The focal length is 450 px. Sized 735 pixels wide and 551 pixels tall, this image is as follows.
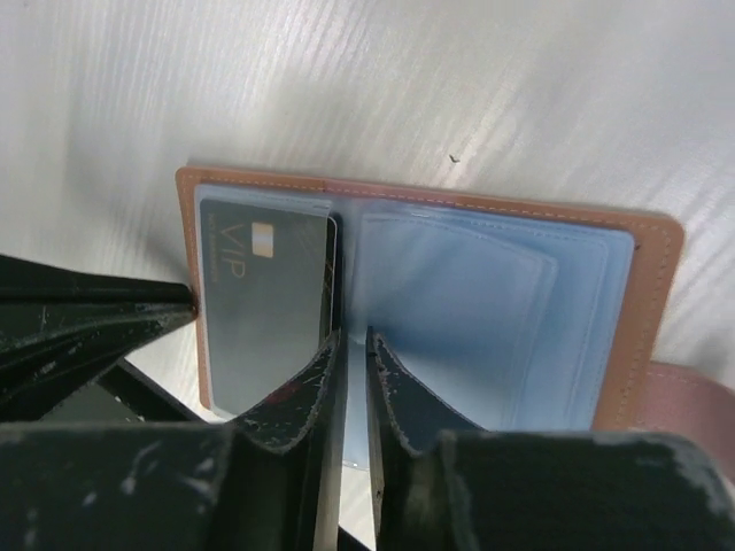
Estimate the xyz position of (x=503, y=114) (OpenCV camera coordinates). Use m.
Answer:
(0.037, -0.044, 0.120)

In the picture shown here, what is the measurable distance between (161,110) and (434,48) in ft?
0.33

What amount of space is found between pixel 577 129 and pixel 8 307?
16.5cm

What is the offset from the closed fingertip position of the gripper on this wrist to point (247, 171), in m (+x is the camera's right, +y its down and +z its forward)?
(-0.038, -0.058, 0.007)

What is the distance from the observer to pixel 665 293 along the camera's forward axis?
118mm

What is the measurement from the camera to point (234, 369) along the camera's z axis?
0.17 metres

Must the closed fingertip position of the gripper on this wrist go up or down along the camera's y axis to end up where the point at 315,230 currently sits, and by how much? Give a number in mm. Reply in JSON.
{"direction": "up", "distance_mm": 36}

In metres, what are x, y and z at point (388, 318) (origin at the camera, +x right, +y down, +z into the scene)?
(0.007, 0.012, 0.143)

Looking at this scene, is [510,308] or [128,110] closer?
[510,308]

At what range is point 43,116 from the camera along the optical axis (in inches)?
7.33

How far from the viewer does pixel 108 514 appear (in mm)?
31

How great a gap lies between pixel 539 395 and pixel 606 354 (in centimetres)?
2.2

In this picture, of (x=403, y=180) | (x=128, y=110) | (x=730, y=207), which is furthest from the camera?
(x=128, y=110)

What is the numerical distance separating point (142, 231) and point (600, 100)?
0.554ft

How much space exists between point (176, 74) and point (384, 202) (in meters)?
0.09

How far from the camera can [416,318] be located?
13.9 cm

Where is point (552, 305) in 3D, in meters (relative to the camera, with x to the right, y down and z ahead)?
(0.052, 0.007, 0.125)

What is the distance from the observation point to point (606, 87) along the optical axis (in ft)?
0.36

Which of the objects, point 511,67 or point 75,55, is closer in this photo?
point 511,67

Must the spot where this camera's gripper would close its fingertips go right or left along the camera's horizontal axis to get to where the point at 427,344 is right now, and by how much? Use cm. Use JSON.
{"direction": "right", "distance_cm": 2.2}

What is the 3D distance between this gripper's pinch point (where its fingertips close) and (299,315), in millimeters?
21

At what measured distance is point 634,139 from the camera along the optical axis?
111 millimetres

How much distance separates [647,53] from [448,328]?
0.09 m

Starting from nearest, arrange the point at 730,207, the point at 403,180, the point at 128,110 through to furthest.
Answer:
1. the point at 730,207
2. the point at 403,180
3. the point at 128,110

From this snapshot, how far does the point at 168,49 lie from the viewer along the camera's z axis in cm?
15.4

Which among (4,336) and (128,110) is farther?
(128,110)

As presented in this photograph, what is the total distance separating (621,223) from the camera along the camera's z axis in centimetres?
11.7
